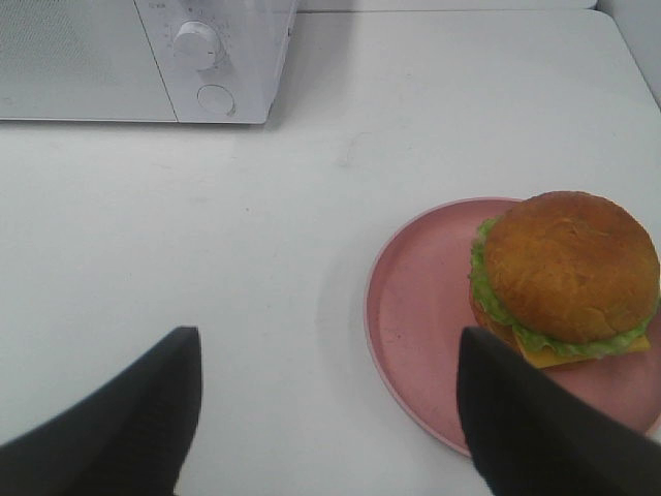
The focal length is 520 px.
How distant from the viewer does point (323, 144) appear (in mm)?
519

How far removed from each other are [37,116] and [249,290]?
31.5 cm

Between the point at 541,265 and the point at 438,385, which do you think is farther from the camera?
the point at 438,385

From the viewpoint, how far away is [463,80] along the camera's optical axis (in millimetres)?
574

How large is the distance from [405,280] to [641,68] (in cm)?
39.0

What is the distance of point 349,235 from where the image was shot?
1.450 ft

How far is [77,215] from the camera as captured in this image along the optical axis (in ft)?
1.56

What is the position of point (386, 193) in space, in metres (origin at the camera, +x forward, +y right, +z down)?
(0.470, 0.051, -0.031)

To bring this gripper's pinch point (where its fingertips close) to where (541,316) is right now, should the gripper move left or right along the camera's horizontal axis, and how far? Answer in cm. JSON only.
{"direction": "right", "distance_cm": 10.7}

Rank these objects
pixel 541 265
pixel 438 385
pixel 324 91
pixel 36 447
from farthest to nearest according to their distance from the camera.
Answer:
pixel 324 91
pixel 438 385
pixel 541 265
pixel 36 447

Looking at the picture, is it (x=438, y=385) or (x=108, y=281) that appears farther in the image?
(x=108, y=281)

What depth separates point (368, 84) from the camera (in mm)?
579

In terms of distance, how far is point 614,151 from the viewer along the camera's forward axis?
489 millimetres

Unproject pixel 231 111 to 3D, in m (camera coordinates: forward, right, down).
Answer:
(0.510, -0.097, -0.115)

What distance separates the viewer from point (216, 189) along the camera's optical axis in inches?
19.17

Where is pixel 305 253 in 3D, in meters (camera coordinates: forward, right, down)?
(0.432, -0.021, 0.021)

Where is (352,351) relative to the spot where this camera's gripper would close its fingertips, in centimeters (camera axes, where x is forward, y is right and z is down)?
(25.2, 1.6, 5.8)

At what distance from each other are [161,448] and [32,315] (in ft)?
1.24

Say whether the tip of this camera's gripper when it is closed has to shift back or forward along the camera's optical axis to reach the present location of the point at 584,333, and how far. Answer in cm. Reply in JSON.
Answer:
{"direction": "forward", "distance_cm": 13.9}

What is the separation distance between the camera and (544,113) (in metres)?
0.53

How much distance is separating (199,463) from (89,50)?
14.41 inches

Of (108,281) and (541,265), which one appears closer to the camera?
(541,265)

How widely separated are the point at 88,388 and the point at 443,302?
0.27m

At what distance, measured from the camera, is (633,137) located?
49.9cm

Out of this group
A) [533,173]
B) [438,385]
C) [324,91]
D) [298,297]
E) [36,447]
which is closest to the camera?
[36,447]

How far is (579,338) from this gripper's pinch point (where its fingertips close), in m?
0.19

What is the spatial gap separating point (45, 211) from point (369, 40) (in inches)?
16.04
